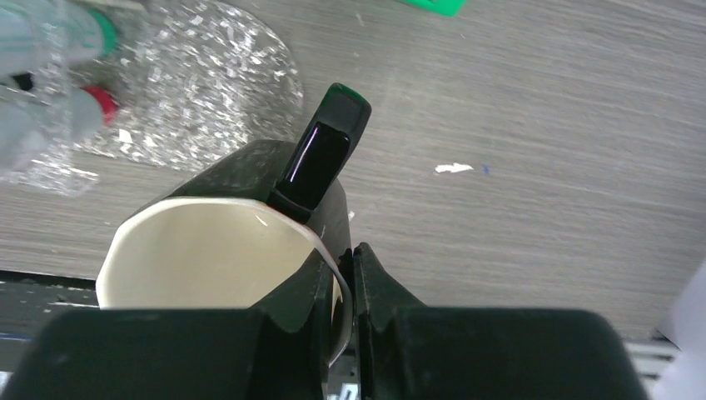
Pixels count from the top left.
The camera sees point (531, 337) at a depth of 3.2 cm.
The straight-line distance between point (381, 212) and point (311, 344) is 22.9 cm.
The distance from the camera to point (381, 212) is 29.8 cm.
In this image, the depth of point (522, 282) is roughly 34.2 cm.
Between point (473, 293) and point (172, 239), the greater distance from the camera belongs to point (473, 293).
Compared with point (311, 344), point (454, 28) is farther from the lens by 16.9 cm.
